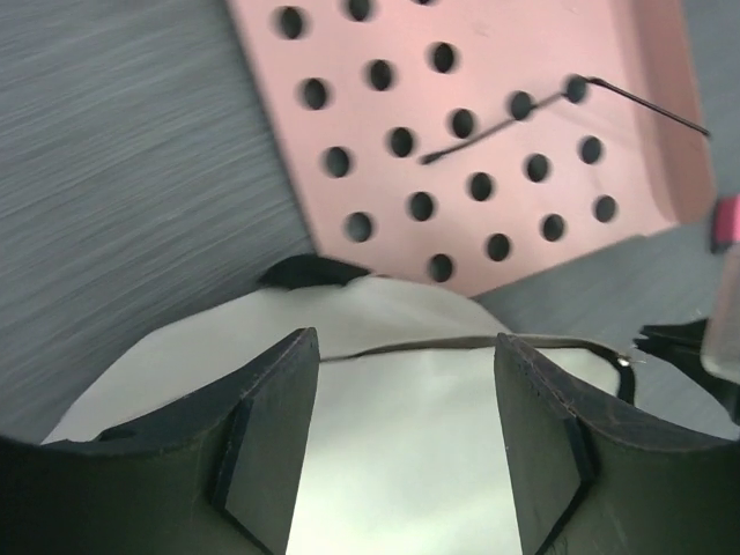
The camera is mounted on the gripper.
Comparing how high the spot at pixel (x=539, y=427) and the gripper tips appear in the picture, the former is lower.
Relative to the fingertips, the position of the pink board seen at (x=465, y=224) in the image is higher.
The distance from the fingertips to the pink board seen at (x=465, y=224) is 0.199 m.
